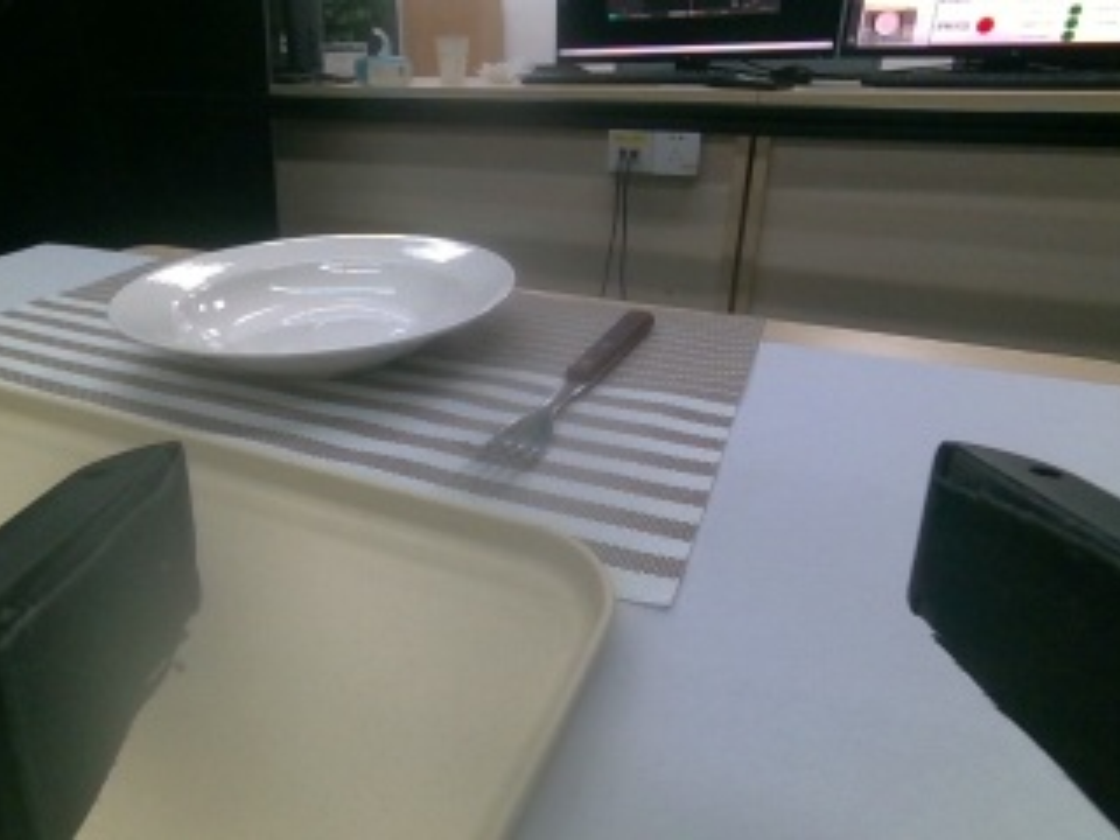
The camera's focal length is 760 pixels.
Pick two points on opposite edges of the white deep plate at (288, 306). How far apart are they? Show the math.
Real size ≈ 19.8 cm
Edges: (113, 304), (498, 304)
Size in the image = 498 - 113 = 385 px
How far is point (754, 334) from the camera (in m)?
0.427
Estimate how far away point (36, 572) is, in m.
0.063
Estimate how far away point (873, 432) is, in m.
0.317
